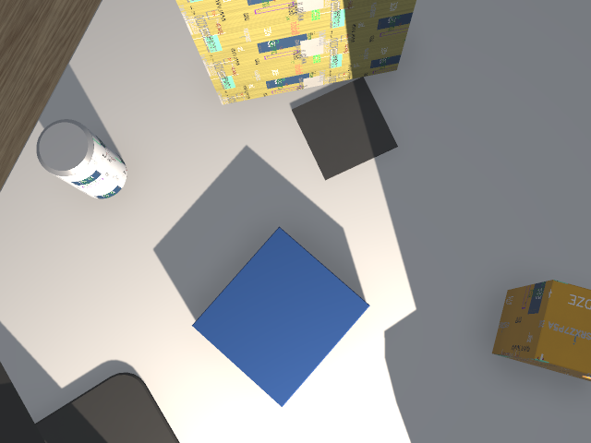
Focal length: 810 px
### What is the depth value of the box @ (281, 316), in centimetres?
78.8cm

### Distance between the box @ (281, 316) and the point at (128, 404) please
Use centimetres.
18.3cm

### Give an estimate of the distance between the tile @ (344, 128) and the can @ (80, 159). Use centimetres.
28.0cm

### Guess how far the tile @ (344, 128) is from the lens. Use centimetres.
85.3cm

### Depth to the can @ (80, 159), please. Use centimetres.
72.4cm

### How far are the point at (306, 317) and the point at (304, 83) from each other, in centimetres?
24.6cm

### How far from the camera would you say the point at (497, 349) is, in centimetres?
80.0cm

